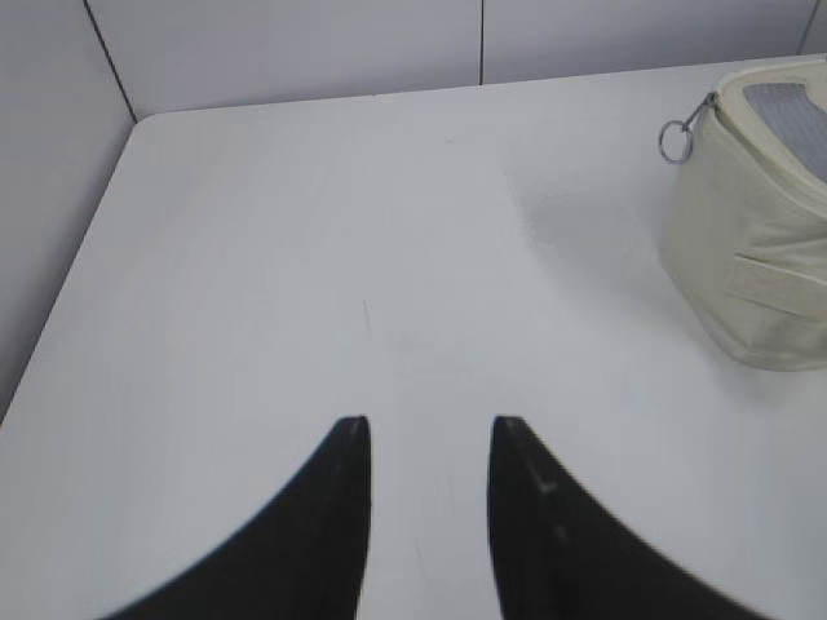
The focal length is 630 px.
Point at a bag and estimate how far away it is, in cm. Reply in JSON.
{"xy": [744, 235], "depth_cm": 37.3}
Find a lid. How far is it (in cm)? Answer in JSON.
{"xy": [773, 106], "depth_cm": 39.7}
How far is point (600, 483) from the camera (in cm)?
37.7
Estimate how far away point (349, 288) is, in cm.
50.0
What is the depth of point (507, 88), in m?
0.702
